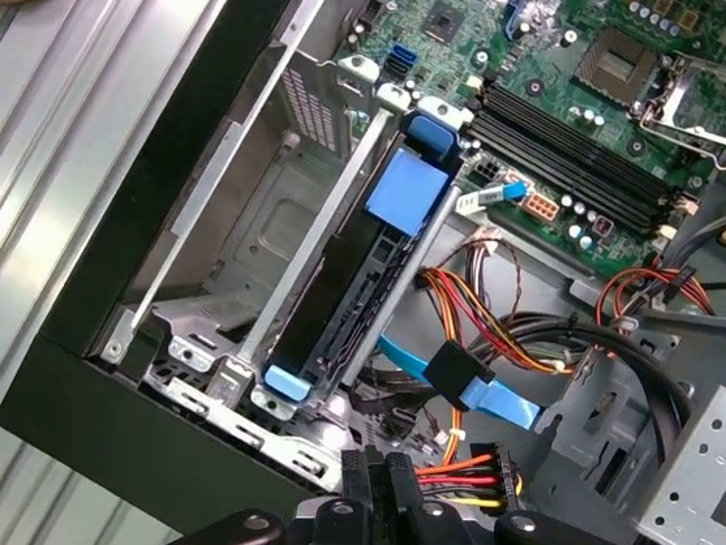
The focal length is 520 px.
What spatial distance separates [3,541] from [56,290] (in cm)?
18.0

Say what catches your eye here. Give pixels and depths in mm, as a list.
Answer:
- disk (377,261): 195 mm

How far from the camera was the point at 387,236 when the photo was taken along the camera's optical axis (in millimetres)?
195

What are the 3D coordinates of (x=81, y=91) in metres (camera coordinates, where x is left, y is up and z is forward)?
(0.193, 0.124, 0.343)

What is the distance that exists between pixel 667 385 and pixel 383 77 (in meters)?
0.235

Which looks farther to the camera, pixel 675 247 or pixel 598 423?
pixel 675 247

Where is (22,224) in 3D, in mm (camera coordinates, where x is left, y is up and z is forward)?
(234, 33, 343)

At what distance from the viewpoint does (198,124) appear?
0.173m

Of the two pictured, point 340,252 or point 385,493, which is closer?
point 385,493

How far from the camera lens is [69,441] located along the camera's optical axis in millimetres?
173

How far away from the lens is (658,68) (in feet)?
1.099

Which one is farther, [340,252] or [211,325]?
[211,325]

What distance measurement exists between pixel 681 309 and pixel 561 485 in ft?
0.410

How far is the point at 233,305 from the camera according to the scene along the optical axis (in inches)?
11.72

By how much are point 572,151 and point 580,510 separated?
21.1cm

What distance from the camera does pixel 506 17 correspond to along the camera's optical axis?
33.4 centimetres

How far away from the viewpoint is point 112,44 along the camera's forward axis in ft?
1.127

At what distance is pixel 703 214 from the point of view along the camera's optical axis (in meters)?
0.346
